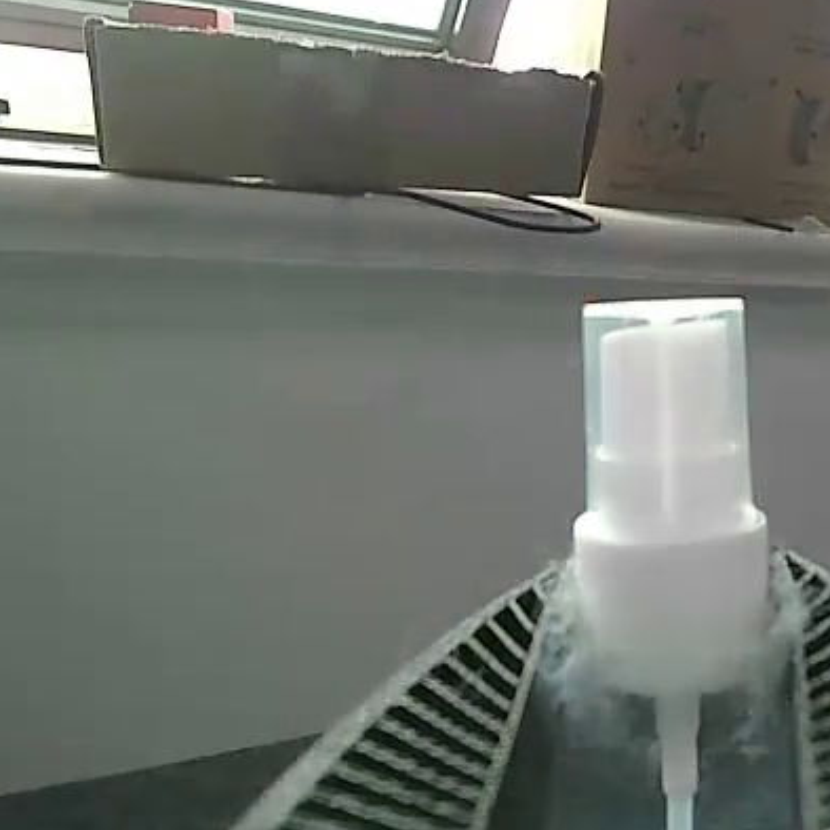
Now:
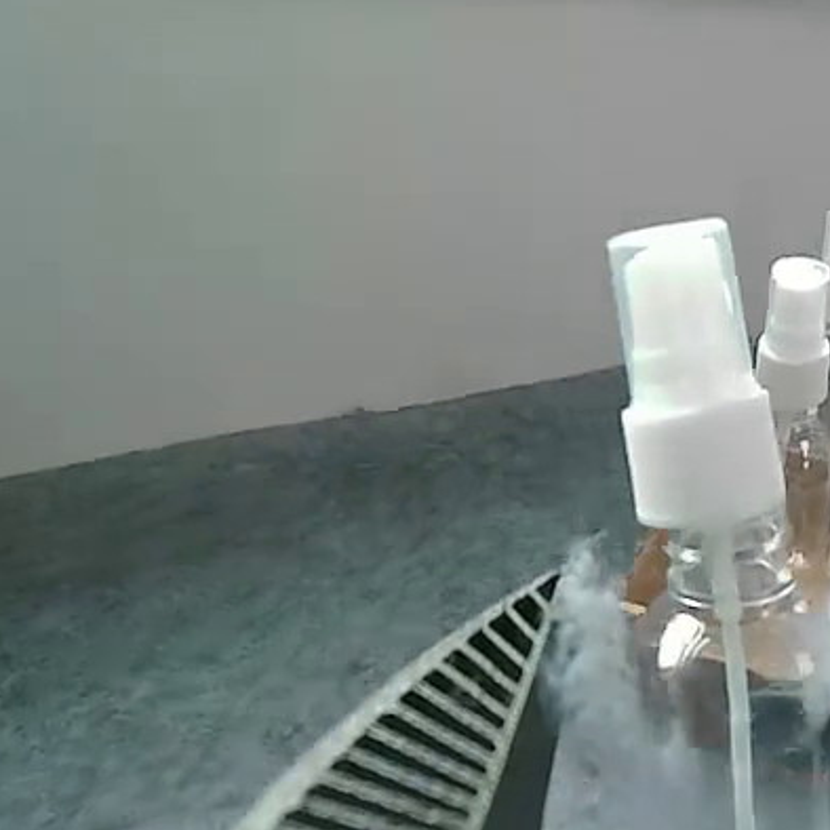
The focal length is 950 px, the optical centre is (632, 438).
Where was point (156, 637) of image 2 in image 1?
out of view
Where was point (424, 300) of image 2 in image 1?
hidden
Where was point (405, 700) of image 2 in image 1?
on the gripper
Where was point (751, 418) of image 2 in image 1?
moved
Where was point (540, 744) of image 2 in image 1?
on the gripper
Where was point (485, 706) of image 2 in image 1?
on the gripper
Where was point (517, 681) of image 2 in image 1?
on the gripper
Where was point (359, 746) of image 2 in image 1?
on the gripper
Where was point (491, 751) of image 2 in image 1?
on the gripper
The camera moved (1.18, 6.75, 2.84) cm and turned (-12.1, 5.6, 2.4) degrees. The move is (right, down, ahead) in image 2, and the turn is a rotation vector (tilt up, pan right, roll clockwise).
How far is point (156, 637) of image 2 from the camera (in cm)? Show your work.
Match in image 1: out of view, so can't triangulate
Depth ≈ 35.5 cm
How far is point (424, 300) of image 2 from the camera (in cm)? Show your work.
Match in image 1: hidden, so can't triangulate
Depth ≈ 54.3 cm
